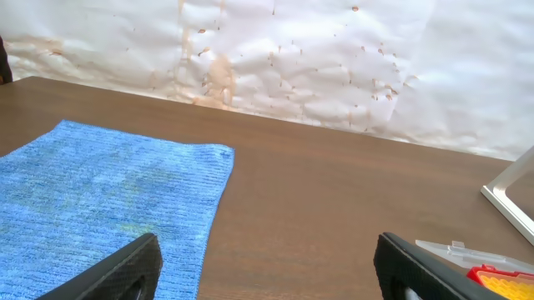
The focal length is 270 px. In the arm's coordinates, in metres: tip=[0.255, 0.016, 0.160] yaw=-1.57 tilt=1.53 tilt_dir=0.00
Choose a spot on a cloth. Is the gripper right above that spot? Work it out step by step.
Cloth: pixel (92, 200)
Where the gripper would land: below the image
Gap right in the image ≈ -0.191 m
Gap up in the image ≈ 0.173 m
Image right, in the arm's axes = (cos(yaw), sin(yaw)) = (cos(-1.57), sin(-1.57)) = (0.001, -1.000)
Image up, in the arm's axes = (-sin(yaw), cos(yaw)) = (1.000, 0.001)
Move = gap right × image right + gap up × image up = -0.191 × (0.001, -1.000) + 0.173 × (1.000, 0.001) = (0.173, 0.191) m
Target = tip + move = (0.255, 0.016) + (0.173, 0.191) = (0.428, 0.207) m
Length of the move = √(0.173² + 0.191²) = 0.258 m
Lined up (within 0.02 m)? 0.258 ≥ 0.02, so no
